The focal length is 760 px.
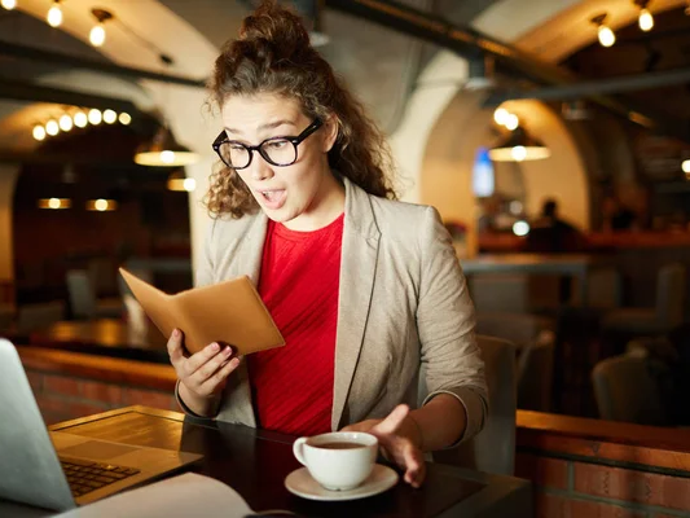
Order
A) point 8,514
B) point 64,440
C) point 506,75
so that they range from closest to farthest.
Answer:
1. point 8,514
2. point 64,440
3. point 506,75

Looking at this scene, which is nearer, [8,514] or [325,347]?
[8,514]

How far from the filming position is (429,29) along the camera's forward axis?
220 inches

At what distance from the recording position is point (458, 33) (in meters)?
5.94

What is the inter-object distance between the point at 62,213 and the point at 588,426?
44.5 feet

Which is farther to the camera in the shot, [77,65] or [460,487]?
[77,65]

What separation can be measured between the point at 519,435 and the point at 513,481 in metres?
1.02

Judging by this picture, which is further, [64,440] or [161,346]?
[161,346]

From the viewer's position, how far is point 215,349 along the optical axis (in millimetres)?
1348

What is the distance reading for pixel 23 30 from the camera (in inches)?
299

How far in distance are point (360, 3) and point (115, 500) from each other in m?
4.38

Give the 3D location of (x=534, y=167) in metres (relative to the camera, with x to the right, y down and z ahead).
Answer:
(3.35, -1.62, 13.48)

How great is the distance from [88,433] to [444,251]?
776 mm

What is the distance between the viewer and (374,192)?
5.72 ft

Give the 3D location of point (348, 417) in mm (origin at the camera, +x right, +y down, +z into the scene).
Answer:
(8, 314, 1510)

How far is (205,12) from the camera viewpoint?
602 centimetres

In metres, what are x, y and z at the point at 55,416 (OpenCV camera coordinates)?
(-1.30, 0.71, 3.44)

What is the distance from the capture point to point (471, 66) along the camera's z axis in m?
6.13

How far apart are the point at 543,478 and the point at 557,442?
0.38ft

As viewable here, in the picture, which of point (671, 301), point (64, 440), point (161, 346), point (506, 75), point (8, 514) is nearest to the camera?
point (8, 514)

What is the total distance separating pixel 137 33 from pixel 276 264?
5.39 m

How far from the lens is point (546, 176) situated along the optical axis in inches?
529

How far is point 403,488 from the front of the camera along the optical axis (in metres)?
1.05
